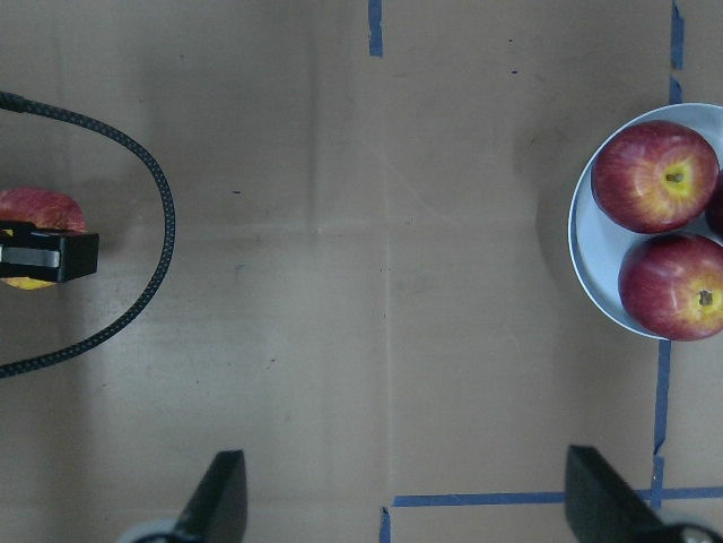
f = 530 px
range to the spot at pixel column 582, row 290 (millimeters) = 427
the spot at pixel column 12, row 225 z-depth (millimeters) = 320
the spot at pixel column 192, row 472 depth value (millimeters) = 448
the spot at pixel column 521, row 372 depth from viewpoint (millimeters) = 436
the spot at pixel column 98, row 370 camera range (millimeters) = 438
